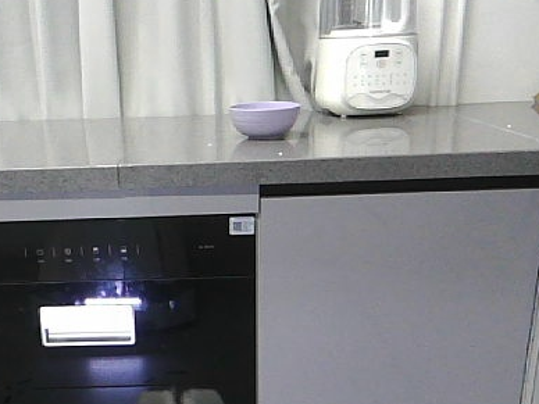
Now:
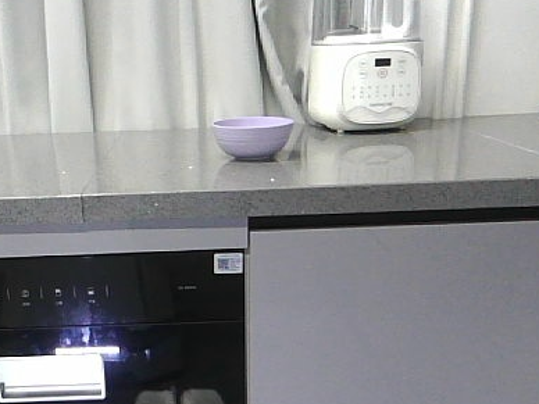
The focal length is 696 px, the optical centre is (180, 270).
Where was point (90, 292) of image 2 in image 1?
[123, 250]
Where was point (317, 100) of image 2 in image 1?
[323, 88]
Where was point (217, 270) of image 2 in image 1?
[232, 231]
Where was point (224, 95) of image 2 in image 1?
[239, 84]
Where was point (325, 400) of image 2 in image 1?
[326, 347]
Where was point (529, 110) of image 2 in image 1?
[518, 98]
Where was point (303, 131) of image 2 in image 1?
[311, 116]
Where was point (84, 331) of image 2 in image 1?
[117, 284]
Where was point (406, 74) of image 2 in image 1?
[403, 64]
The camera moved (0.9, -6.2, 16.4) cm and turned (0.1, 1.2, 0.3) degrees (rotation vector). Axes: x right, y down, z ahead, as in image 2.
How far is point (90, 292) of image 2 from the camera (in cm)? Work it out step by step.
In image 1: (123, 250)
Lens distortion: small
Corrected for the turn = (123, 250) rotated by (-0.1, -1.2, -0.3) degrees = (108, 252)
Disparity in y = 252 − 292 = -40 px
Pixels from centre = 252 − 270 = -18 px
Depth = (focal length × move down − pixels from centre × move ahead) / disparity = (696 × (-6.2) − (-18) × 16.4) / (-40) = (-4315.2 − (-295.2)) / (-40) = -4020 / (-40) = 100.5 cm
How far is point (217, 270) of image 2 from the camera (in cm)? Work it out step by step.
In image 1: (232, 231)
Lens distortion: small
Corrected for the turn = (232, 231) rotated by (-0.1, -1.2, -0.3) degrees = (217, 232)
Disparity in y = 232 − 270 = -38 px
Pixels from centre = 232 − 270 = -38 px
Depth = (focal length × move down − pixels from centre × move ahead) / disparity = (696 × (-6.2) − (-38) × 16.4) / (-38) = (-4315.2 − (-623.2)) / (-38) = -3692 / (-38) = 97.2 cm
